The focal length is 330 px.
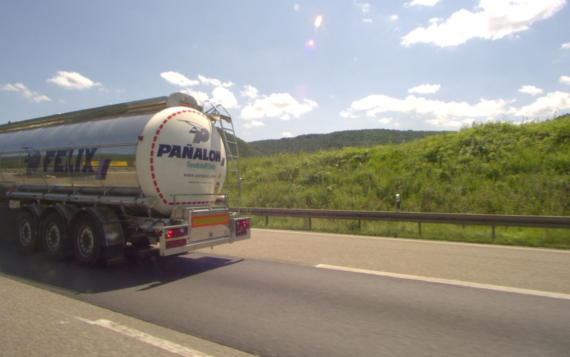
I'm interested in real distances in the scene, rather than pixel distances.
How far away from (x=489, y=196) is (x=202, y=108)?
11.2 m

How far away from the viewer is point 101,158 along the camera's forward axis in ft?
21.1

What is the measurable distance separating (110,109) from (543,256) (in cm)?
1035

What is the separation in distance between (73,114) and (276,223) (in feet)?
26.7

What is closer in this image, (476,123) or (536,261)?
(536,261)

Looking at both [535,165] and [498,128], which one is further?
[498,128]

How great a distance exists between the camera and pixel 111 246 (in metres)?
5.99

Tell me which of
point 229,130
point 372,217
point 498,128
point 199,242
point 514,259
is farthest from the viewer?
point 498,128

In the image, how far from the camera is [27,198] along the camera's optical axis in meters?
8.90

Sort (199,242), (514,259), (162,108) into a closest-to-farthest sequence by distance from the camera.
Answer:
(199,242) → (162,108) → (514,259)

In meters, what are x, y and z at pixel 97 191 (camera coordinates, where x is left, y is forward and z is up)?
(4.00, 6.97, -0.26)

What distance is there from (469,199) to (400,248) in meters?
6.14

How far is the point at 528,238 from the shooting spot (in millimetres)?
9633

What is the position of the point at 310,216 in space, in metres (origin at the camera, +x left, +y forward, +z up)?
(-0.98, 12.71, -1.40)

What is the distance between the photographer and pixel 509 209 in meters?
11.9

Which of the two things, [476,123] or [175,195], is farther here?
[476,123]

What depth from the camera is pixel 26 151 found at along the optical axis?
818cm

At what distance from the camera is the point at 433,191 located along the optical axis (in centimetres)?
1389

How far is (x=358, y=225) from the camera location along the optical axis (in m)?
12.1

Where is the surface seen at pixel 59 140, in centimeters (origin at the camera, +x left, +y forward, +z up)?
(517, 750, 83)

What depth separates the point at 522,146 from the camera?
1433 centimetres

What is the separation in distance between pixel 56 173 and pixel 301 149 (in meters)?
17.6

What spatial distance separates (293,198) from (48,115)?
10.9 metres
